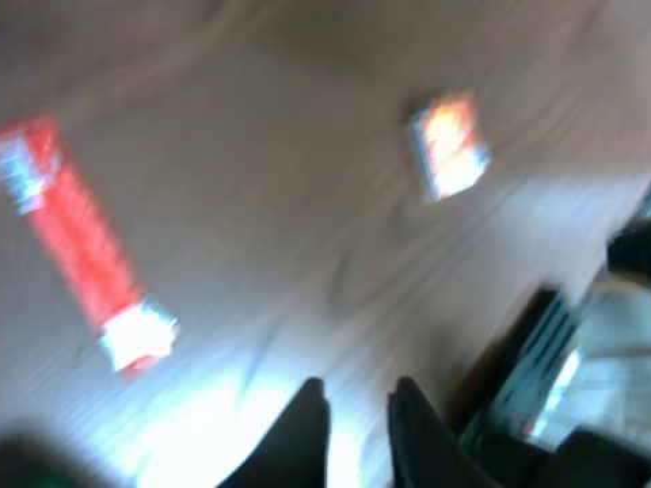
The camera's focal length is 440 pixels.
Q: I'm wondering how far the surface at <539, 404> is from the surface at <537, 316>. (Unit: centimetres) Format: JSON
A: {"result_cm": 9.3}
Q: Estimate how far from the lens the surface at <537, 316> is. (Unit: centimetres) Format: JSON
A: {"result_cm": 46.4}
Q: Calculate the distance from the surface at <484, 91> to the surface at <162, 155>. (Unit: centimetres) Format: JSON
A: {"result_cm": 32.4}
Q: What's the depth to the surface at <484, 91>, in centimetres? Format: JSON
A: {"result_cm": 44.3}
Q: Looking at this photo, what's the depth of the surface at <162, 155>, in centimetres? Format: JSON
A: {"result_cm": 29.9}
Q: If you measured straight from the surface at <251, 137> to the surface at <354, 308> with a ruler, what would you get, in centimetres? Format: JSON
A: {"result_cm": 15.9}
